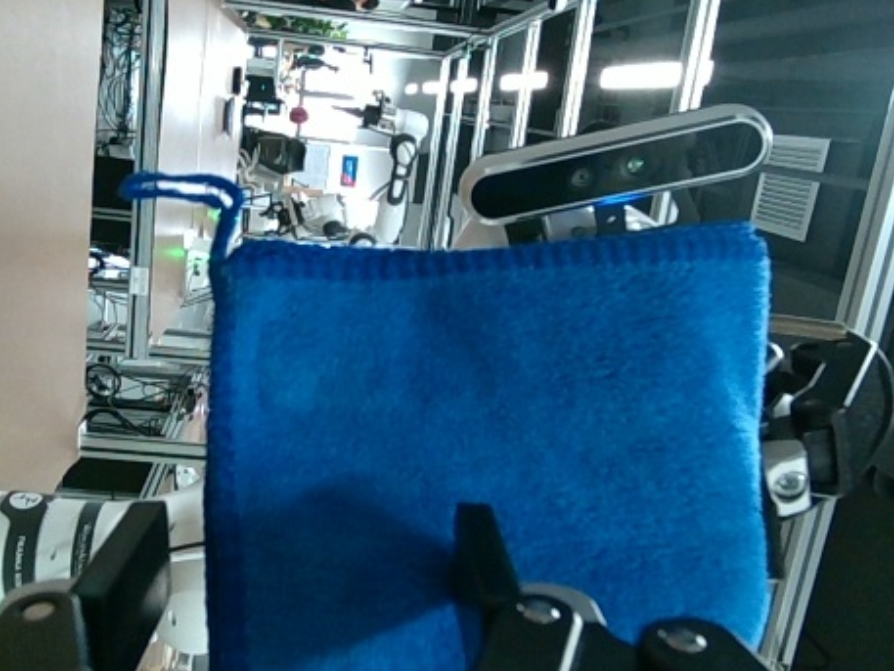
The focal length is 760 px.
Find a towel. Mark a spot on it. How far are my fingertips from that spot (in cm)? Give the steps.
Where the fingertips would meet: at (310, 567), depth ≈ 16.4 cm
Towel: at (562, 384), depth ≈ 16.0 cm
Ahead = object depth - fingertip depth = 16.0 - 16.4 = -0.4 cm
Right of the fingertips ≈ 5.3 cm
Down from the fingertips ≈ -4.0 cm
Total distance = √(ahead² + right² + down²) = √((-0.4)² + 5.3² + (-4.0)²) = 6.7 cm
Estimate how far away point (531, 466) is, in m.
0.16
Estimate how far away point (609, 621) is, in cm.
15.9
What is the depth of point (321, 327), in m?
0.15
